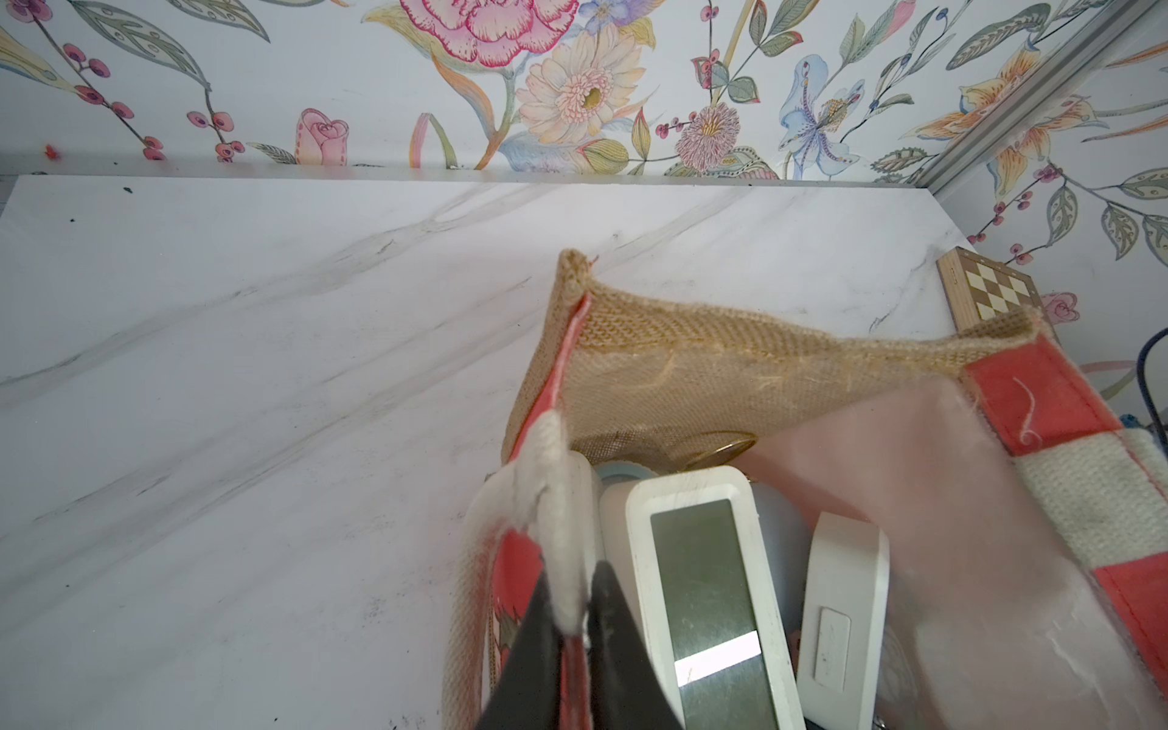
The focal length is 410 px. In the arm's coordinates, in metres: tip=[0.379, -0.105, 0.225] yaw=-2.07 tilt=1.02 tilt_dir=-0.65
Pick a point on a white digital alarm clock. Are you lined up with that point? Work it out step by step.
White digital alarm clock: pixel (679, 525)
Spot straight below the gripper: (502, 604)
Offset right in the picture ≈ 0.067 m
Offset up in the picture ≈ 0.027 m
Picture right, in the arm's axes = (cos(yaw), sin(yaw)) = (cos(-2.07), sin(-2.07)) = (-0.479, -0.878)
Picture up, in the arm's axes = (-sin(yaw), cos(yaw)) = (0.878, -0.479)
Move = offset right × picture right + offset up × picture up = 0.067 × (-0.479, -0.878) + 0.027 × (0.878, -0.479) = (-0.008, -0.072) m
New position = tip + move = (0.379, -0.105) + (-0.008, -0.072) = (0.371, -0.177) m
Distance to move = √((-0.008)² + (-0.072)²) = 0.072 m
Lined up (within 0.02 m)? 0.072 ≥ 0.02, so no
